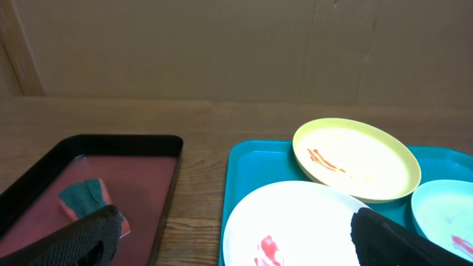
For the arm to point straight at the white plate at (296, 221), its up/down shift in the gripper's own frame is 15.0 centimeters down.
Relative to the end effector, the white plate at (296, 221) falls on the right.
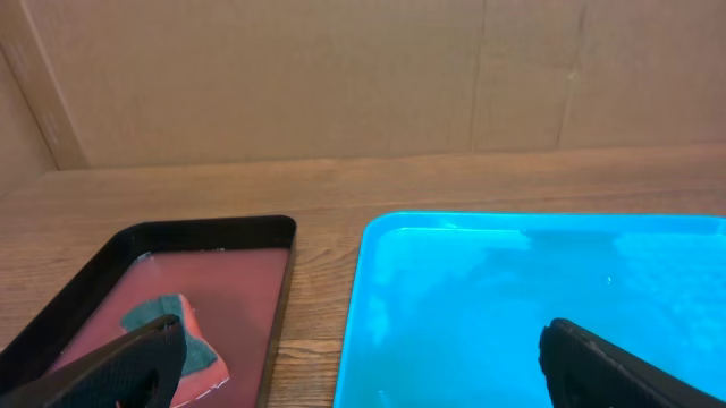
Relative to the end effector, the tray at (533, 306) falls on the right.
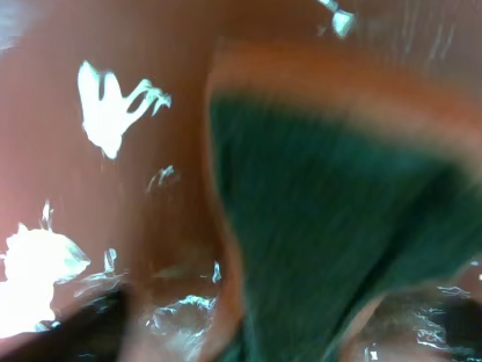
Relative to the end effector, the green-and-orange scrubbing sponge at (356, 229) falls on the right.
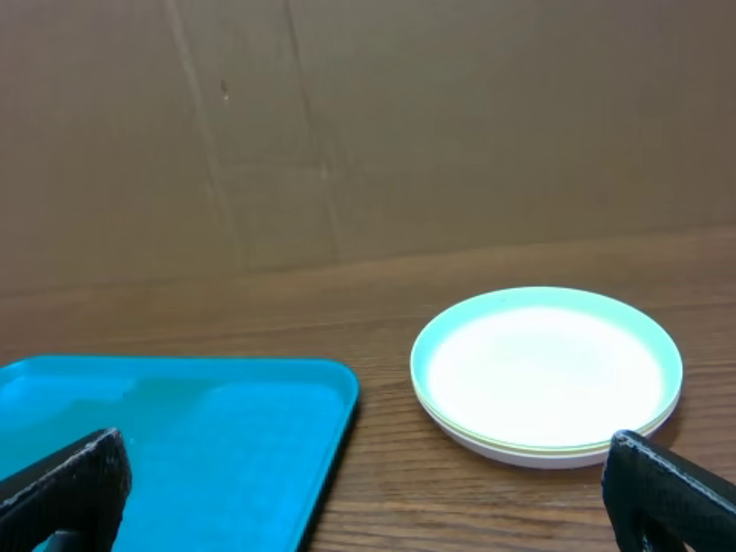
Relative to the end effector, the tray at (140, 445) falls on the left.
